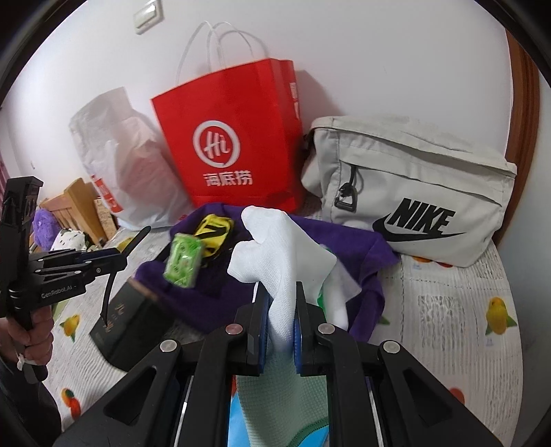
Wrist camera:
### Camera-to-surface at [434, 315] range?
~8.2 inches

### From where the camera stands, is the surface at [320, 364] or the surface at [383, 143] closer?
the surface at [320, 364]

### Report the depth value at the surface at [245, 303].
~10.5 inches

